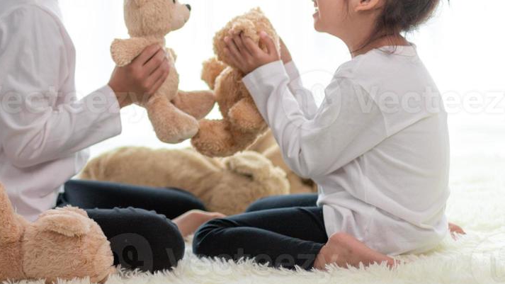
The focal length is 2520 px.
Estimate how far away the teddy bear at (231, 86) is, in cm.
389.8
